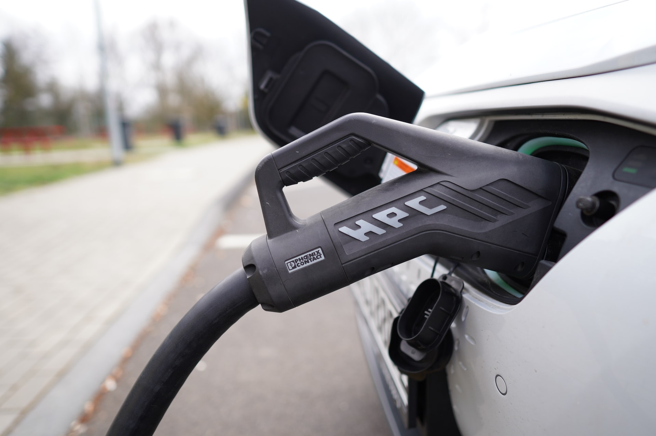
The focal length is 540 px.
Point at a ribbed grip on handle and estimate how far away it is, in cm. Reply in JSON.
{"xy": [323, 160], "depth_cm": 43.9}
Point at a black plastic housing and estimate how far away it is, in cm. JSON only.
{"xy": [399, 210], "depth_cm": 42.5}
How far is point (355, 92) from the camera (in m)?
0.652
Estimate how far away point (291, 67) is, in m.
0.646
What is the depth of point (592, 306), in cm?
35.5
